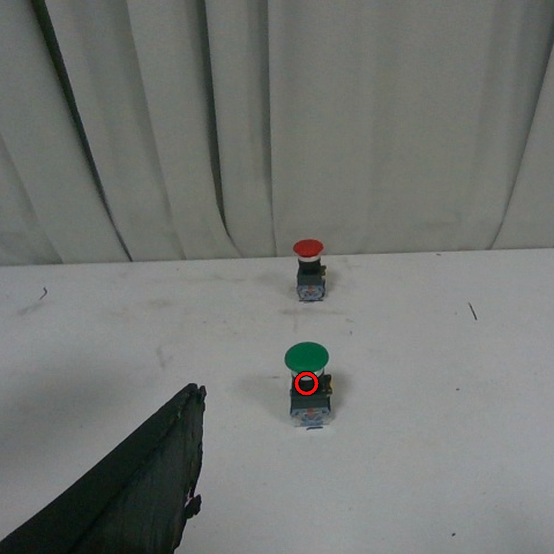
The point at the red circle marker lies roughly 29.5 cm from the fingertips.
